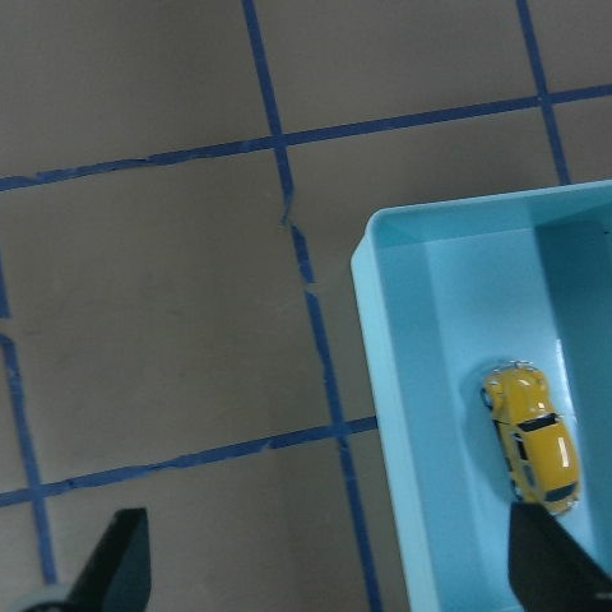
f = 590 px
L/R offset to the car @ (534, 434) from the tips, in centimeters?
right by 17.5

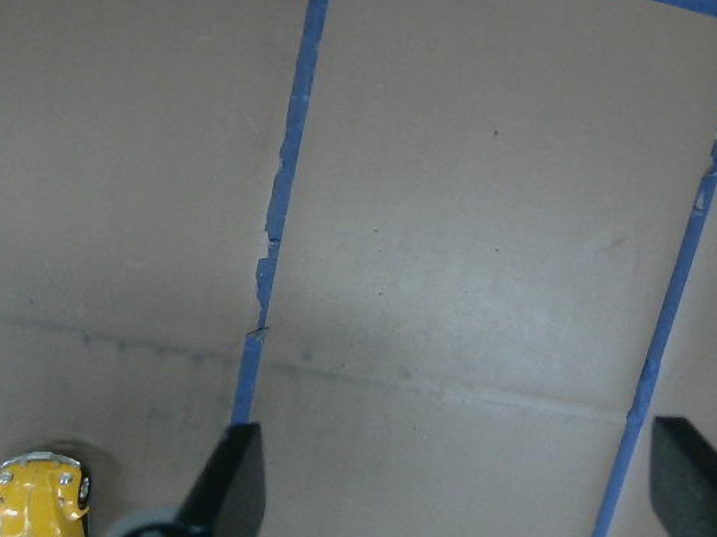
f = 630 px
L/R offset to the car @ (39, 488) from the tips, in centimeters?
left by 21.6

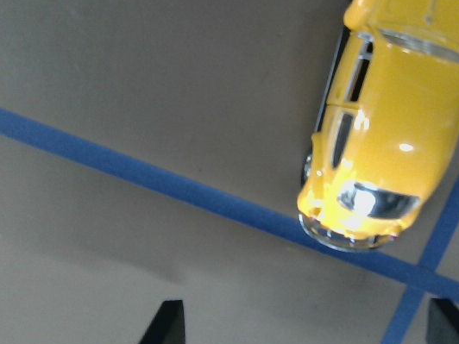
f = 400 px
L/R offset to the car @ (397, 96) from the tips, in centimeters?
right by 2.6

